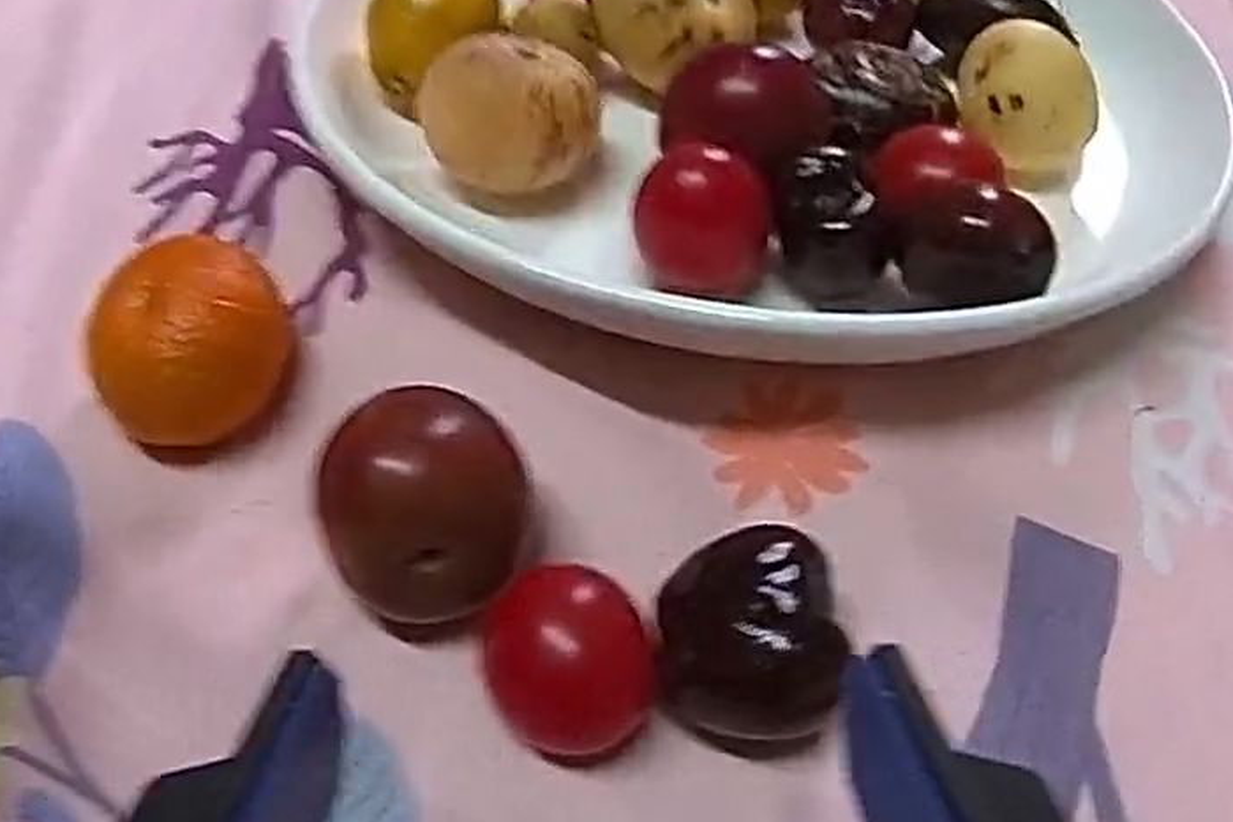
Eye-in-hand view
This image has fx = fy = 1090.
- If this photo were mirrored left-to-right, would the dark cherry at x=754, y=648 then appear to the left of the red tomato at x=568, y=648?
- Yes
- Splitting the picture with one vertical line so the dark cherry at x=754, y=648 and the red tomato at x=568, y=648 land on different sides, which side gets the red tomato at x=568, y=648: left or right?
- Left
